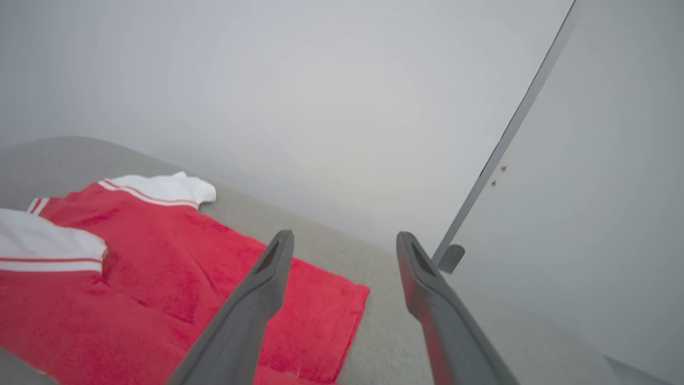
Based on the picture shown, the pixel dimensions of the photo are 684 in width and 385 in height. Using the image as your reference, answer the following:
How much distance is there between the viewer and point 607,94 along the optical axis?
44.0 cm

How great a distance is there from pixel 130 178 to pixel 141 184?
0.022m

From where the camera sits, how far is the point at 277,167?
2.161 feet

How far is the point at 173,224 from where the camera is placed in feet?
1.158

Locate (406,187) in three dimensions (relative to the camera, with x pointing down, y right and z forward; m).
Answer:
(-0.010, 0.146, 0.581)

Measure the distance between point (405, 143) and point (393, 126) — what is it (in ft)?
0.139

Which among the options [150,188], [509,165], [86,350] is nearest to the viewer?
[86,350]

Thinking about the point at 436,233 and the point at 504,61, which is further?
the point at 436,233

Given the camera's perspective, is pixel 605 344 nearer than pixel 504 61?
No

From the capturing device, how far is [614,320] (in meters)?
0.639

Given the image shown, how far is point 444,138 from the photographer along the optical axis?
1.668 ft

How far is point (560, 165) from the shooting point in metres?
0.532

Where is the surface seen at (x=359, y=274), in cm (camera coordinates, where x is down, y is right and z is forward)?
(11.2, 2.6, 35.9)

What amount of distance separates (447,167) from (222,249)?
1.426ft

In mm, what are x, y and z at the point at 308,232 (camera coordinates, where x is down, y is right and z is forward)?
(63, -49, 408)

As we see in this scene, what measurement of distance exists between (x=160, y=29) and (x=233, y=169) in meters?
0.352

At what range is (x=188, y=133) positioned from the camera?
27.18 inches

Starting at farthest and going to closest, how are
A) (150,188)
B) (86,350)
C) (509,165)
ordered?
(509,165) > (150,188) > (86,350)

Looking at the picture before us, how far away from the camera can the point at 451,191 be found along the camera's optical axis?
0.553m

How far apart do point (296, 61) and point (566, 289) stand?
0.854 metres

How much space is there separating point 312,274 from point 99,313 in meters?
0.215

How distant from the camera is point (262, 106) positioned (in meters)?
0.593
